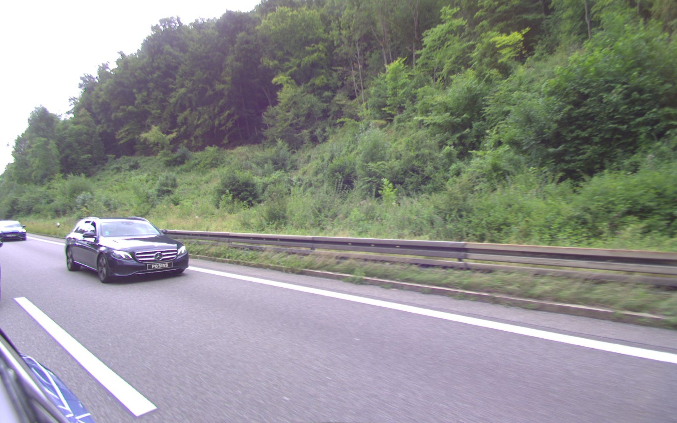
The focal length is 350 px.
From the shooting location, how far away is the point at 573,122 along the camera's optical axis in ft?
46.7

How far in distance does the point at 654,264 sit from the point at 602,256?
58 centimetres

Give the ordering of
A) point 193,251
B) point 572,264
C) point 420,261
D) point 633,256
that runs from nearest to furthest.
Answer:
point 633,256
point 572,264
point 420,261
point 193,251

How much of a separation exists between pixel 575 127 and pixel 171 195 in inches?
2277

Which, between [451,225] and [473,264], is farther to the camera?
[451,225]

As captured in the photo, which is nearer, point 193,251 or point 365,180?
point 193,251

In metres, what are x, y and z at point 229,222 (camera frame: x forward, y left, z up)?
(22.16, 6.56, -0.76)

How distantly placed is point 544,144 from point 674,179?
6.69 m

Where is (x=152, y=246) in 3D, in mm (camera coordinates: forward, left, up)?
(9987, 5132, -1004)

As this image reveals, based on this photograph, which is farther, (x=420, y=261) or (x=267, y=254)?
(x=267, y=254)

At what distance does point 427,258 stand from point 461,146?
20.0 meters

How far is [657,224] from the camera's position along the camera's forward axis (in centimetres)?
793

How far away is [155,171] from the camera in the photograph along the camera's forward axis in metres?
76.6

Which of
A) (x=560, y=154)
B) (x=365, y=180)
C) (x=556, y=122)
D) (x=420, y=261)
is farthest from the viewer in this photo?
(x=365, y=180)

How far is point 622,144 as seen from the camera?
13430 mm

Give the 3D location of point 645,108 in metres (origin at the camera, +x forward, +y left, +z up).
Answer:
(12.97, -11.50, 3.66)

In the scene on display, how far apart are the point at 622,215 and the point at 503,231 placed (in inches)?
105

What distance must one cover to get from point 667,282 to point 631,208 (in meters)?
4.79

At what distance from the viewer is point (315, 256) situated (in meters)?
8.89

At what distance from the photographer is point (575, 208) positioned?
9.01 m

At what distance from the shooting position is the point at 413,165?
23894 millimetres

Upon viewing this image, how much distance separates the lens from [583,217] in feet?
29.3

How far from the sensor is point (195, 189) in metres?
54.5
